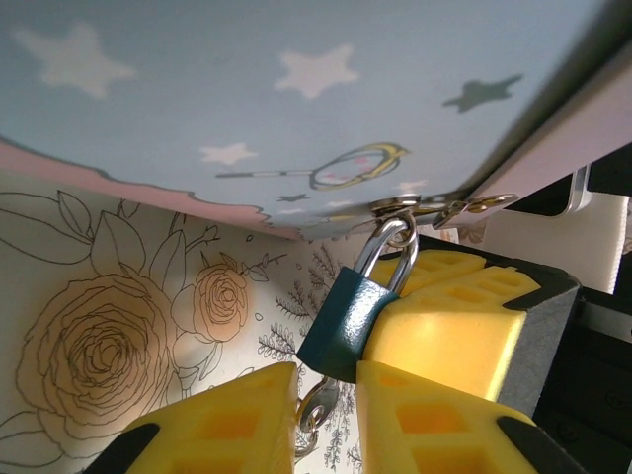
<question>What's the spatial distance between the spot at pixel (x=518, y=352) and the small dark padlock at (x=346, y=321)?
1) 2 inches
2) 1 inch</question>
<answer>1)</answer>
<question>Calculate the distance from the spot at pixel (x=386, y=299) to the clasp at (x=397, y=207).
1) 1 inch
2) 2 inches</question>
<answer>1)</answer>
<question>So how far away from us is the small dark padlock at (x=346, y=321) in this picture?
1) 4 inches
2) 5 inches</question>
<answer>1)</answer>
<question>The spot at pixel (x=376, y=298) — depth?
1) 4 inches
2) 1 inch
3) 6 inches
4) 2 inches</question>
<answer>1)</answer>
